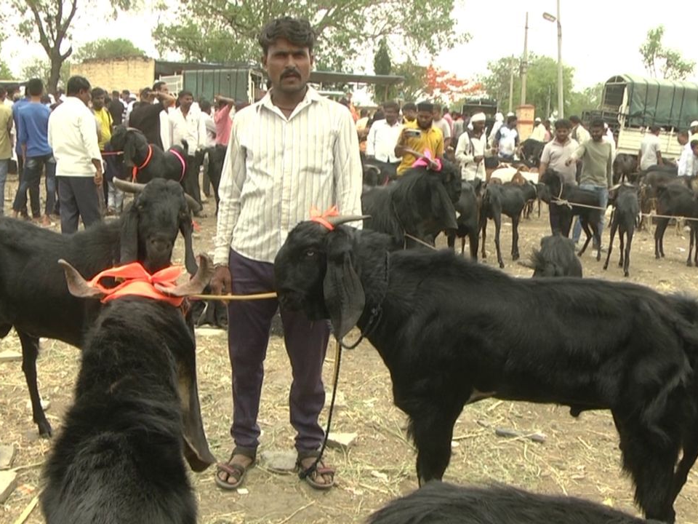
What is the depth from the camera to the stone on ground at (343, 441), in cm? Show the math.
Opposite edges: (327, 440), (356, 440)
Physical size across the view ≈ 18.9 cm
Apparent size = 356 − 327 = 29 px
Focal length ≈ 720 px
Depth = focal length × physical size ÷ apparent size = 720 × 18.9 ÷ 29 = 469.2 cm
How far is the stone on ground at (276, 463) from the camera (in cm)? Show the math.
Opposite edges: (260, 461), (296, 461)
Physical size across the view ≈ 21.7 cm
Apparent size = 296 − 260 = 36 px
Depth = focal length × physical size ÷ apparent size = 720 × 21.7 ÷ 36 = 434.0 cm
